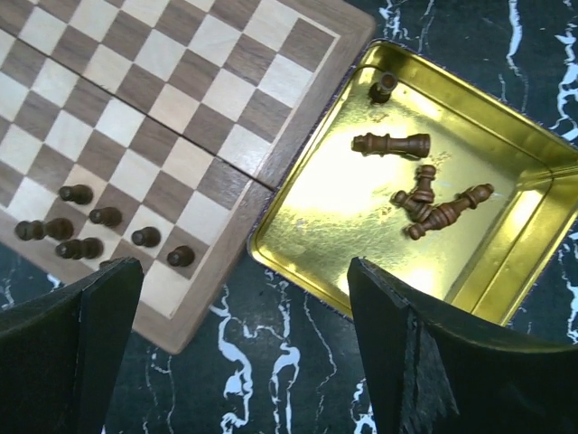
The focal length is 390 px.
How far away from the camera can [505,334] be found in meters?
0.075

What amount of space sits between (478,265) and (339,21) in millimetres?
207

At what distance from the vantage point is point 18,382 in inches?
2.77

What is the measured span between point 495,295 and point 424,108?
14.6 cm

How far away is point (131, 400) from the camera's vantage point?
0.310 m

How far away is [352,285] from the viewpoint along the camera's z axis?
0.465 ft

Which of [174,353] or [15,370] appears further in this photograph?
[174,353]

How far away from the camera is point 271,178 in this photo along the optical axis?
0.933 ft

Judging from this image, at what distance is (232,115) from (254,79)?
31 mm

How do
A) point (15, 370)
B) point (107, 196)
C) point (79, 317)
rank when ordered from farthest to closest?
point (107, 196) → point (79, 317) → point (15, 370)

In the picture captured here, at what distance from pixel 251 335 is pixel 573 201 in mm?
242

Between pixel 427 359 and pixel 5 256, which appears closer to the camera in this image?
pixel 427 359

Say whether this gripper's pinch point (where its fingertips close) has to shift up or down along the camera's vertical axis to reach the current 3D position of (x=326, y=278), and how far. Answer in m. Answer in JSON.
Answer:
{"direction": "down", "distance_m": 0.028}

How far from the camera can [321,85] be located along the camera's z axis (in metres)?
0.285

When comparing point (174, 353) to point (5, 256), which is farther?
point (5, 256)

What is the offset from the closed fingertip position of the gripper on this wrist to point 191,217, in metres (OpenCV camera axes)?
(-0.055, -0.019, 0.137)

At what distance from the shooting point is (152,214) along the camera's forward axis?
28.6cm

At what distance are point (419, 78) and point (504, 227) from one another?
12.8 centimetres

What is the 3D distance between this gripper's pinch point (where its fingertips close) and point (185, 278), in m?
0.151

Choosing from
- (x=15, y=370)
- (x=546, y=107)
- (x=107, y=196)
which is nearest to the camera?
(x=15, y=370)

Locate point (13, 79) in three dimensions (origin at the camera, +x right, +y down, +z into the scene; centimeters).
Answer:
(-21.5, -10.7, 28.9)

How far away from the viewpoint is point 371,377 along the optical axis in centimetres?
12.0

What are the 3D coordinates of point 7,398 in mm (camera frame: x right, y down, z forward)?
(-51, 33, 67)

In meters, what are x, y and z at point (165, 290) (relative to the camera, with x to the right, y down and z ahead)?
(-0.092, 0.055, 0.286)

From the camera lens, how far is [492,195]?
0.303m

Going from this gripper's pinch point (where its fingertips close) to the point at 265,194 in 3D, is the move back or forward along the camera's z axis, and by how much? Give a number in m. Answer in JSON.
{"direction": "forward", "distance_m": 0.136}

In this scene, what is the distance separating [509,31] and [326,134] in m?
0.160
